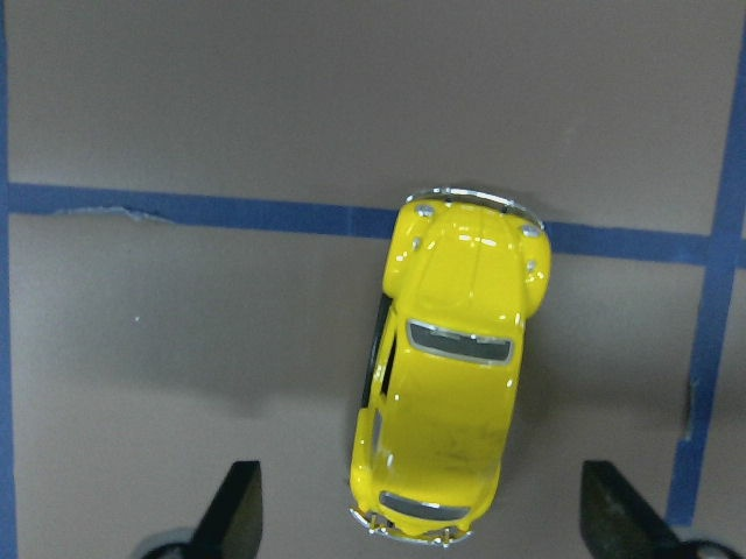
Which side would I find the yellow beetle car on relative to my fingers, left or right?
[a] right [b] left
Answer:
a
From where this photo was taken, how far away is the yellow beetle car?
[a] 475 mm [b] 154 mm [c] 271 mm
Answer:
b
